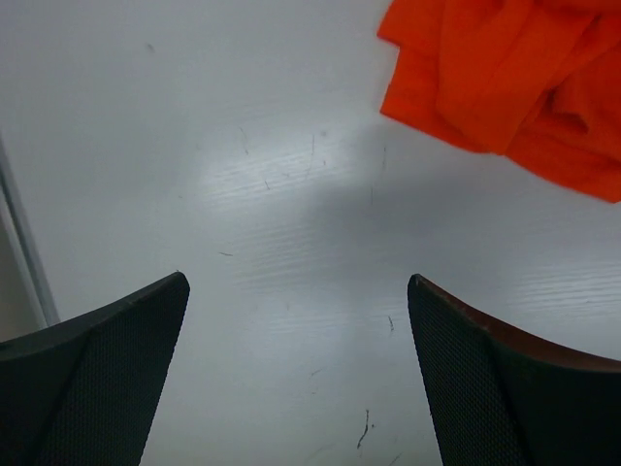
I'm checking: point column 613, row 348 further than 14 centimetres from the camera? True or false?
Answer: true
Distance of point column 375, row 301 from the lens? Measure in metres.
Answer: Roughly 0.310 metres from the viewpoint.
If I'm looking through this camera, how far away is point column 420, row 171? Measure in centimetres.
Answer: The camera is 28.7 centimetres from point column 420, row 171.
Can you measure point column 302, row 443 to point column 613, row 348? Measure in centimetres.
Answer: About 26.7 centimetres apart.
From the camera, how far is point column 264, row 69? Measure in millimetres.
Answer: Roughly 290 millimetres from the viewpoint.
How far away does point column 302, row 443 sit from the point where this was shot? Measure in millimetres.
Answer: Somewhere near 344 millimetres.
